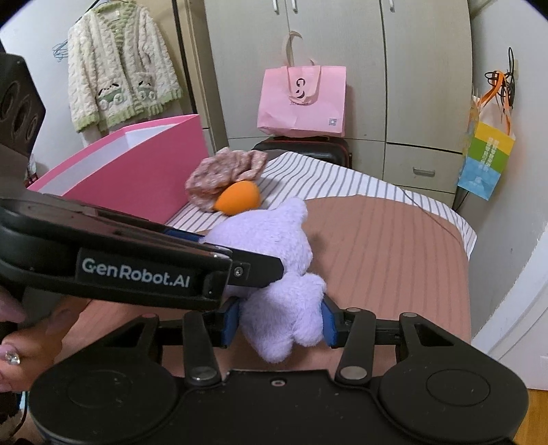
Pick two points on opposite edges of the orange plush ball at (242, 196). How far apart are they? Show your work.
True size ≈ 5.5 cm
Opposite edges: (214, 205), (259, 191)
Size in pixels = √((259 - 214)² + (205 - 191)²) = 47 px
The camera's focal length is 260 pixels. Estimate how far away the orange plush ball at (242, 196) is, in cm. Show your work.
Depth = focal length × true size / size in pixels = 260 × 5.5 / 47 = 30.4 cm
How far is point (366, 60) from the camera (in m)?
0.704
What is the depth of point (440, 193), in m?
0.930
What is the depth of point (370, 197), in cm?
30.6
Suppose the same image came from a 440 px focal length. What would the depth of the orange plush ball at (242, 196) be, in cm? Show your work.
Depth = focal length × true size / size in pixels = 440 × 5.5 / 47 = 51.5 cm
